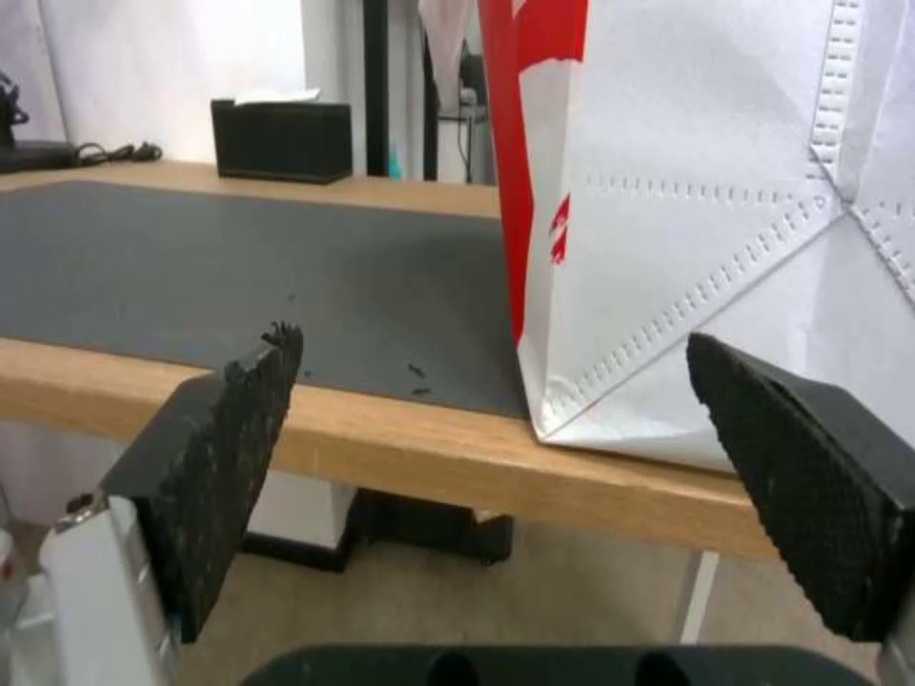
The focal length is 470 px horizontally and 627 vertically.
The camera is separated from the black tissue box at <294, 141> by 0.770 m.
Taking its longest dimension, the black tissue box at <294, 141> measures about 0.230 m.
